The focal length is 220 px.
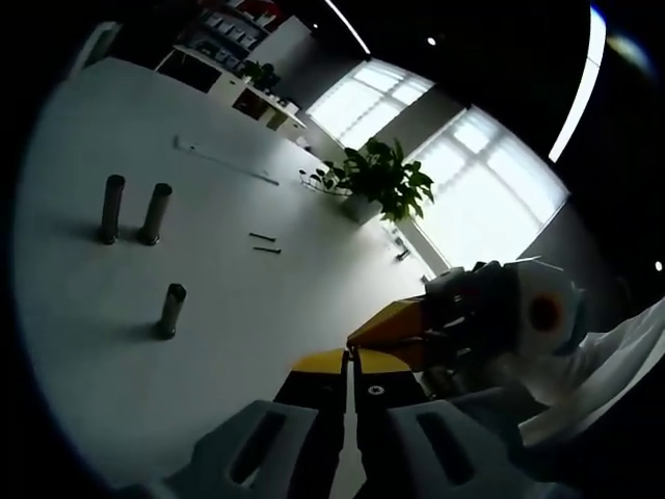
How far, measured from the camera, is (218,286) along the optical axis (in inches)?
8.30

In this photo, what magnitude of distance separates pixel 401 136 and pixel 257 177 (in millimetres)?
2658

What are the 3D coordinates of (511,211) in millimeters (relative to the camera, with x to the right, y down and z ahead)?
(1862, -480, 1941)

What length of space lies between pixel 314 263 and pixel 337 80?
14.712 ft

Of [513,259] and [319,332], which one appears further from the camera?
[513,259]

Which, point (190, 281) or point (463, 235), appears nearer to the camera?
point (190, 281)

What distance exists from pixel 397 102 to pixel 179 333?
3653 mm

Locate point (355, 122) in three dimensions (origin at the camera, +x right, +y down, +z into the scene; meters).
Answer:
(0.154, -2.096, 3.060)

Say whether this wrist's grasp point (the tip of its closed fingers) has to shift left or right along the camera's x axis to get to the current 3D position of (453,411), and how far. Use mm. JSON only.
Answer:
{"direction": "right", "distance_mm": 31}

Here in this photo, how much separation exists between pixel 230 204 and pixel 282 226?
114 millimetres

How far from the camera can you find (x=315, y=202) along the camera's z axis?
664mm

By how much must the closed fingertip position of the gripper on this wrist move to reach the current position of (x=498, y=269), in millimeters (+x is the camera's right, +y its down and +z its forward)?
(117, -46, 30)

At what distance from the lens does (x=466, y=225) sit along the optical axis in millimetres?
2198

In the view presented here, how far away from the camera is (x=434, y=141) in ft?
7.885

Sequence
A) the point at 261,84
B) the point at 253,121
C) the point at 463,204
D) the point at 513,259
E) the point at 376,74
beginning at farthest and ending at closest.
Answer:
the point at 376,74 > the point at 261,84 > the point at 463,204 > the point at 513,259 > the point at 253,121

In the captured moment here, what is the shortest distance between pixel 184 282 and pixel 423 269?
1.462 m

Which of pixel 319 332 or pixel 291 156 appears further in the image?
pixel 291 156

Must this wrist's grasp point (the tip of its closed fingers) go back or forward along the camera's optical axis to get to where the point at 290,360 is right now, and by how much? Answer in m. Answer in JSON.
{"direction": "forward", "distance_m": 0.104}

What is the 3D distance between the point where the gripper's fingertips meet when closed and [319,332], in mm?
186

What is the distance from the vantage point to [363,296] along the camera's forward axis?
0.473 metres

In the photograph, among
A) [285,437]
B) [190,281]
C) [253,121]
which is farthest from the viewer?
[253,121]

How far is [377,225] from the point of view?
48.55 inches

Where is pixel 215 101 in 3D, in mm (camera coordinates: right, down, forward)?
(-527, -617, 613)

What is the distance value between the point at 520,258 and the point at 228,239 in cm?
260.4

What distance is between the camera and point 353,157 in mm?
776

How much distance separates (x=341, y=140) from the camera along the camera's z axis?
3.149 m

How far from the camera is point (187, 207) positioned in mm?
237
